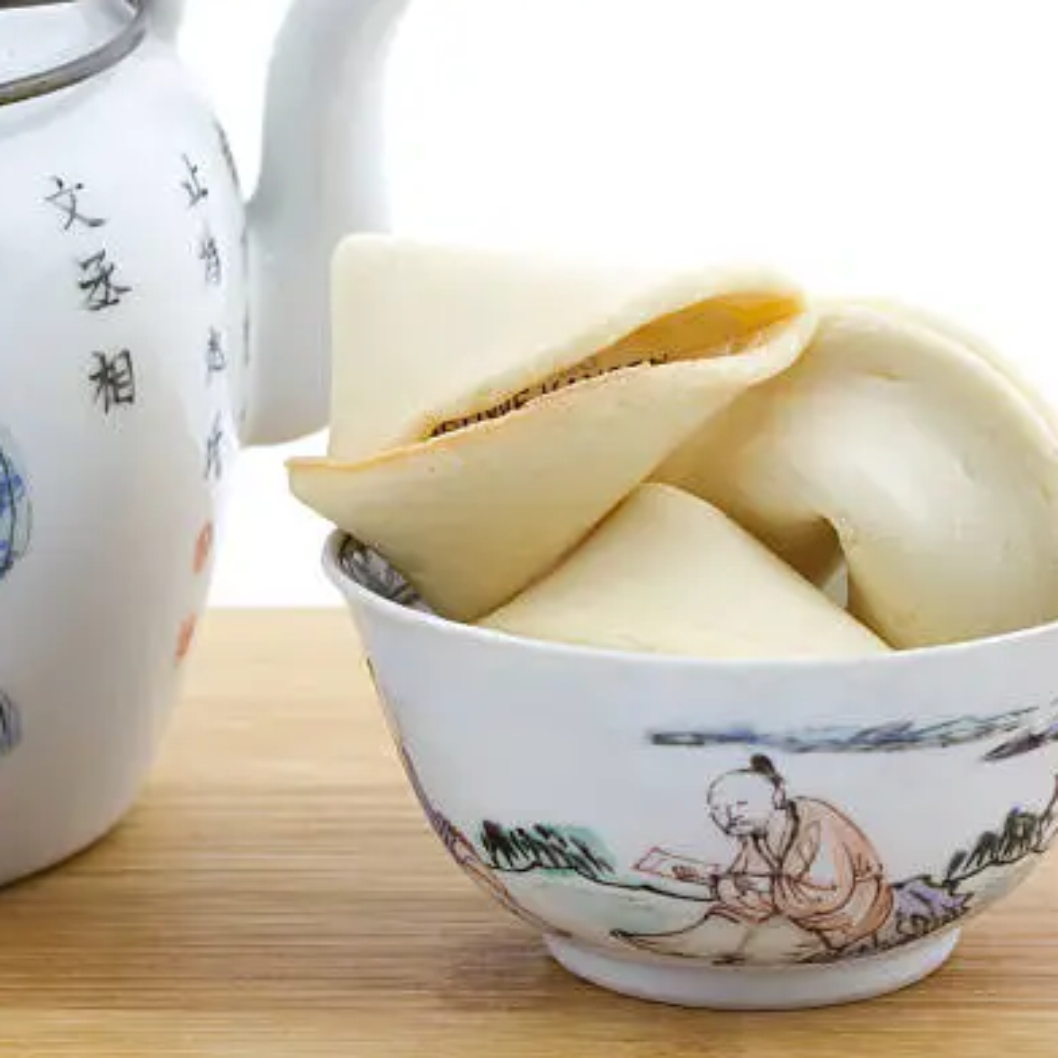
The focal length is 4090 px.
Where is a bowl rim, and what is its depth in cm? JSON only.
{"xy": [743, 665], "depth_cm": 53.9}
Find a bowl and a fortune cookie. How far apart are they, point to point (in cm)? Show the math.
Bowl: at (746, 786), depth ~ 54.6 cm
Fortune cookie: at (522, 403), depth ~ 56.7 cm
Offset across the image ~ 5.9 cm
Depth offset = 56.7 - 54.6 = 2.1 cm
Total distance = sqrt(offset across the image**2 + depth offset**2) = sqrt(5.9**2 + 2.1**2) = 6.3 cm
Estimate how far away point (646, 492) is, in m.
0.57
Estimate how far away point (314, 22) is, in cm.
65.0
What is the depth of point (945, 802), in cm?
55.3
